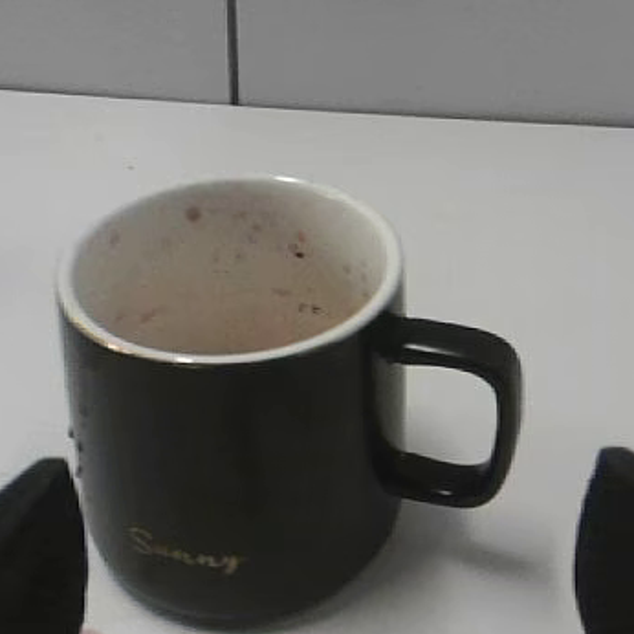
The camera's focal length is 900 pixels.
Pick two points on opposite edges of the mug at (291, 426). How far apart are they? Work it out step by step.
True size: about 11.1 cm
Opposite edges: (152, 195), (370, 557)
Size in pixels = sqrt((370 - 152)^2 + (557 - 195)^2) = 423 px
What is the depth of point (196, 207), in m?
0.241
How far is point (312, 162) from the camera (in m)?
0.427
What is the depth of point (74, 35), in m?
0.460
